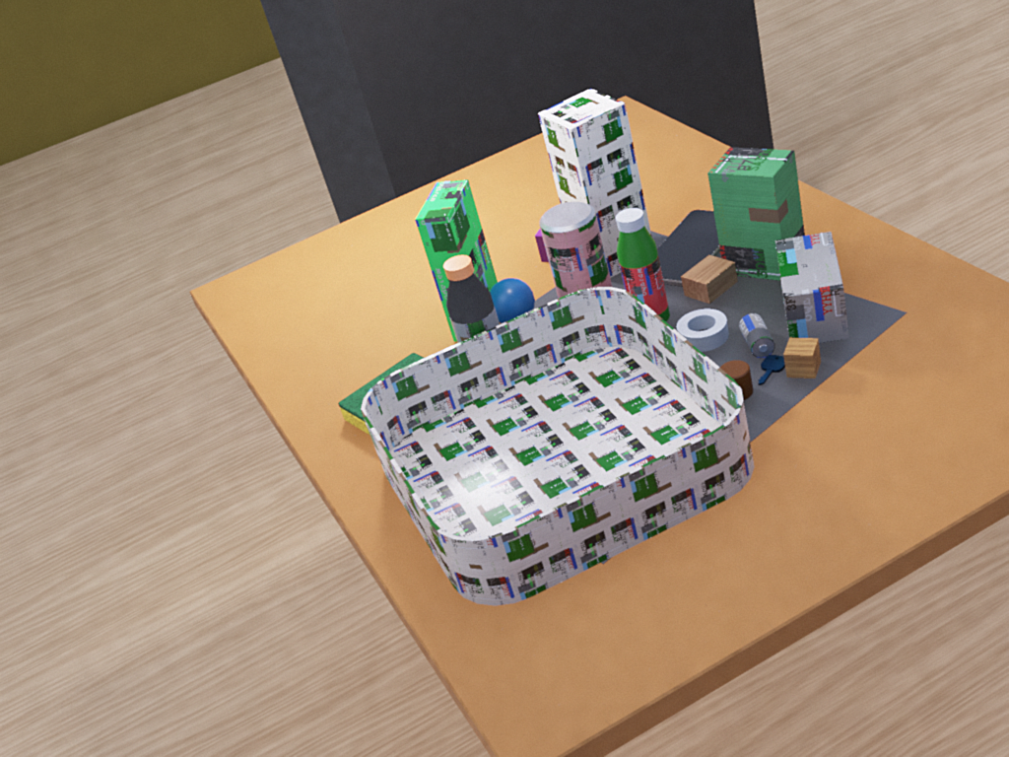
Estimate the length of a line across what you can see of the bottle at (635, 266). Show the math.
Actual size ≈ 4.2 cm
Edge pixels: (621, 270), (659, 262)
Size in the image = sqrt((659 - 621)^2 + (270 - 262)^2) = 39 px
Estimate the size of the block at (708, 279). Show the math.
Actual size ≈ 6.4 cm
Edge pixels: (687, 296), (731, 262)
Size in the image = sqrt((731 - 687)^2 + (296 - 262)^2) = 56 px
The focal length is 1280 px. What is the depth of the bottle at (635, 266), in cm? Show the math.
Distance = focal length * actual size / size in the image = 1280 * 4.2 / 39 = 137.8 cm
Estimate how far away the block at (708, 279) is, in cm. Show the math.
Distance = focal length * actual size / size in the image = 1280 * 6.4 / 56 = 146.3 cm
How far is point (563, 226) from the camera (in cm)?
145.8
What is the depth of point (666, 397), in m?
1.351
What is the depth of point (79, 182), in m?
4.166
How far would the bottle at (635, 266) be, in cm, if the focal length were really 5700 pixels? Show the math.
Distance = focal length * actual size / size in the image = 5700 * 4.2 / 39 = 613.8 cm
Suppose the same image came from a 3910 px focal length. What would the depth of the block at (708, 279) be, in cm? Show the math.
Distance = focal length * actual size / size in the image = 3910 * 6.4 / 56 = 446.9 cm
